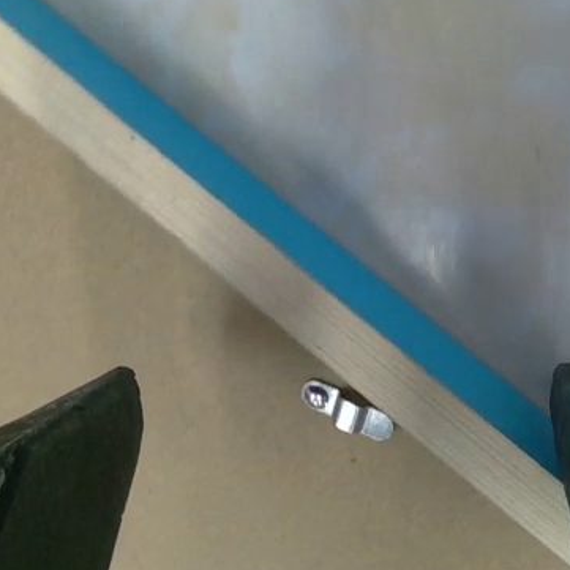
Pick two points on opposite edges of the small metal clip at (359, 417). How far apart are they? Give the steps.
Physical size: about 2.4 cm
Edges: (302, 393), (392, 431)
Size in the image = sqrt((392 - 302)^2 + (431 - 393)^2) = 98 px
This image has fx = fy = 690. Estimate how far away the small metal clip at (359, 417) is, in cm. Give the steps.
Depth = focal length * physical size / size in the image = 690 * 2.4 / 98 = 16.9 cm
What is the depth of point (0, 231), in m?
0.187
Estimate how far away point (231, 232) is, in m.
0.151
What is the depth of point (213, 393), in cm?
18.3
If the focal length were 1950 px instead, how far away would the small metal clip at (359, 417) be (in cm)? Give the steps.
Depth = focal length * physical size / size in the image = 1950 * 2.4 / 98 = 47.8 cm
